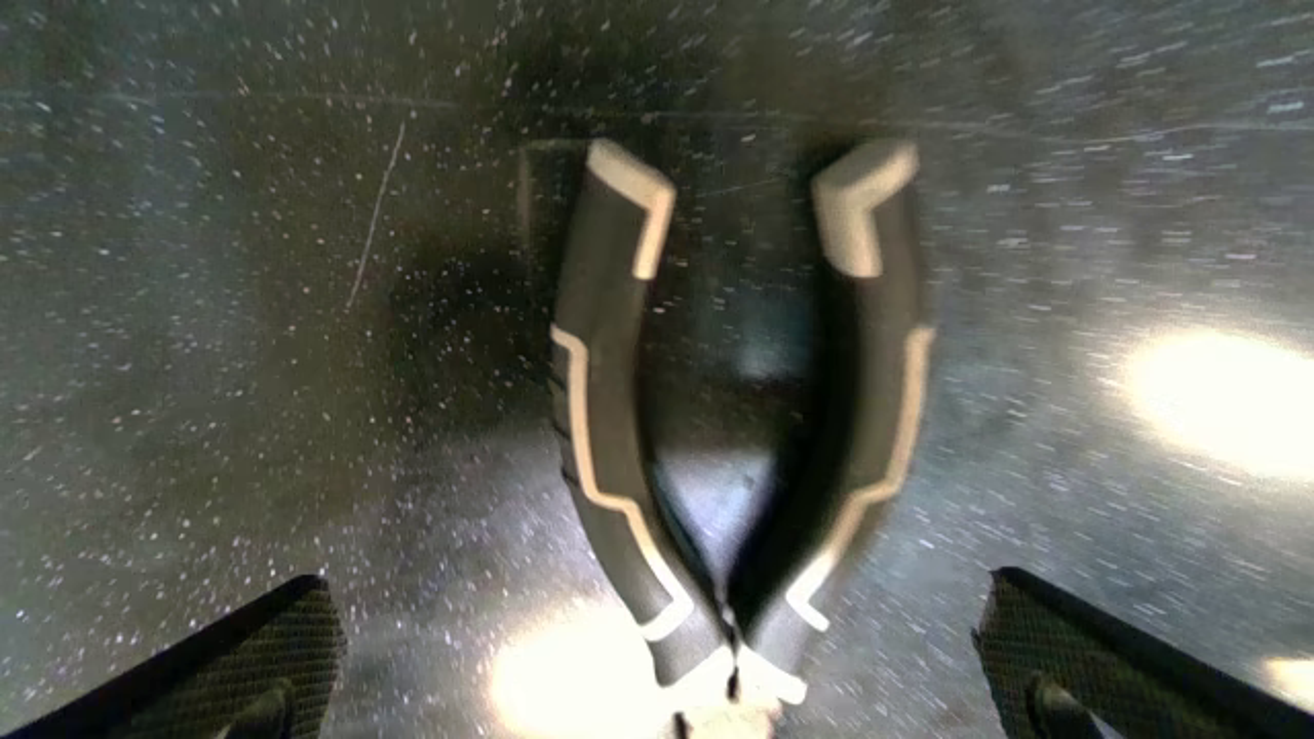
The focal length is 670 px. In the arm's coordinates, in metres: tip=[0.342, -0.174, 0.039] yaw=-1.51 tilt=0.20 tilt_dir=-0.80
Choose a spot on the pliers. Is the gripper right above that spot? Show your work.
Pliers: at (736, 635)
Where the gripper would land: (639, 571)
Gap right in the picture ≈ 0.017 m
Gap up in the picture ≈ -0.017 m
Picture right, in the arm's axes = (cos(yaw), sin(yaw)) = (cos(-1.51), sin(-1.51)) = (0.061, -0.998)
Picture up, in the arm's axes = (-sin(yaw), cos(yaw)) = (0.998, 0.061)
Move = gap right × picture right + gap up × picture up = 0.017 × (0.061, -0.998) + (-0.017) × (0.998, 0.061) = (-0.016, -0.018) m
New position = tip + move = (0.342, -0.174) + (-0.016, -0.018) = (0.326, -0.192) m
Length of the move = √((-0.016)² + (-0.018)²) = 0.024 m
Lined up (within 0.02 m)? 0.024 ≥ 0.02, so no
